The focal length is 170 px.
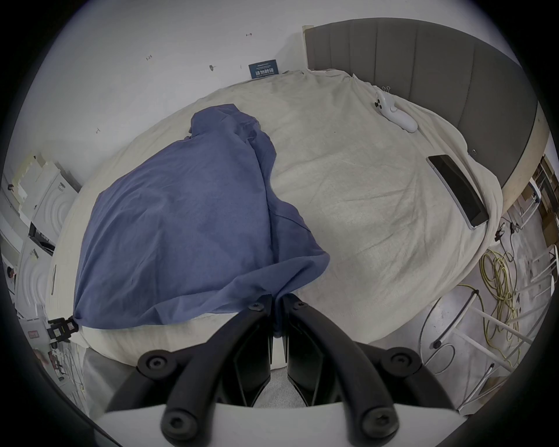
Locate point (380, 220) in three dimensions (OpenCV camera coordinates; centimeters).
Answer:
(11.8, -0.4, 17.2)

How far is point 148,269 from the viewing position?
0.183 metres

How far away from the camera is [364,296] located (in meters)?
0.140

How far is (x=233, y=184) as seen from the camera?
0.230 meters

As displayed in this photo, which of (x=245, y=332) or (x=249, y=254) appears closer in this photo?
(x=245, y=332)

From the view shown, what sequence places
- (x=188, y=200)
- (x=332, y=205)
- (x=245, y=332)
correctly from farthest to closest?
(x=188, y=200) → (x=332, y=205) → (x=245, y=332)

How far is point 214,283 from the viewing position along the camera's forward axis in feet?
0.563

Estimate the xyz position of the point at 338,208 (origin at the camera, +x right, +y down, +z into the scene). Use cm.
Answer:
(7.0, -1.9, 19.0)

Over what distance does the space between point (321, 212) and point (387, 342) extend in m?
0.166

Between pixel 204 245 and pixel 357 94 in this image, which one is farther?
pixel 357 94

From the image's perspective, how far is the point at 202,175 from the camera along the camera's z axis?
0.256m

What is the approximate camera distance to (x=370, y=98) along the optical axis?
0.319 m

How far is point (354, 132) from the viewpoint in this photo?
0.258 m

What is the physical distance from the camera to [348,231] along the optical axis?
17.4 cm

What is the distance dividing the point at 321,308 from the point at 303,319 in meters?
0.087

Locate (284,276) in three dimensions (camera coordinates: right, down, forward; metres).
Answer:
(0.004, 0.039, 0.118)

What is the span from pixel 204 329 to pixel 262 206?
0.165 m

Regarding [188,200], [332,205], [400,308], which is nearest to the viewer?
[400,308]

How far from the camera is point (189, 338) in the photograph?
5.82 inches

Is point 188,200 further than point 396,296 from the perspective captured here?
Yes

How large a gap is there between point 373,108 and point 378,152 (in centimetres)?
18.7

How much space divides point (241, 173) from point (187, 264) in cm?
14.9

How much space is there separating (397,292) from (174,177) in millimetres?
391
